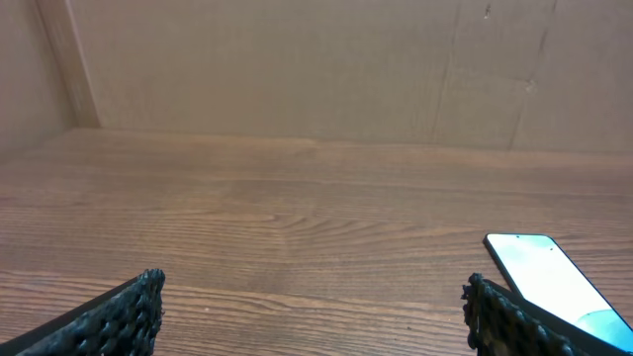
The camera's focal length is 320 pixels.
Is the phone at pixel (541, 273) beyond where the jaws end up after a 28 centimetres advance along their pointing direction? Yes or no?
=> No.
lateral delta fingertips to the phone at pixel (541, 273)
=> 8.8 inches right.
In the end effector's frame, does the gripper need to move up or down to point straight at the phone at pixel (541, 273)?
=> Down.
